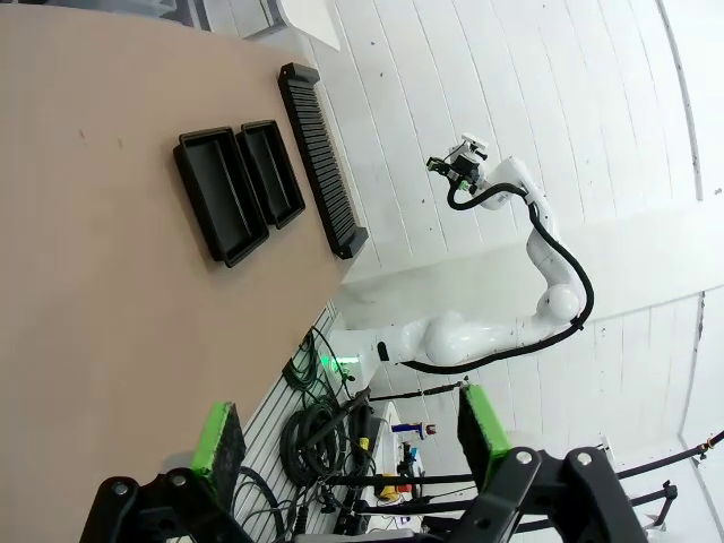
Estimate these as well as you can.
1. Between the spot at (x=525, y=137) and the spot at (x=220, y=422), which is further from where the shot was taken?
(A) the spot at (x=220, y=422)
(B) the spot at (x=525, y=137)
B
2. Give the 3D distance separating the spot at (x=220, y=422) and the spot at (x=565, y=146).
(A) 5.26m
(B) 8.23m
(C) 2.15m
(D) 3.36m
C
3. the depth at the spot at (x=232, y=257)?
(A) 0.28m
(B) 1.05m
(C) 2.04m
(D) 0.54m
D
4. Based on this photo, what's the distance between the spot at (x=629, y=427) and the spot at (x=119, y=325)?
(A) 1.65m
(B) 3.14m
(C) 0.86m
B
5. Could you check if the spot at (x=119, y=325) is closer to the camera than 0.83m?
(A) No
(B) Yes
B
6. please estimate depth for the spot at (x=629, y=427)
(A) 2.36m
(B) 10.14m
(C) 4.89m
A
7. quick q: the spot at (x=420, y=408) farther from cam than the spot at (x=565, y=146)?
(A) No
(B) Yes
B
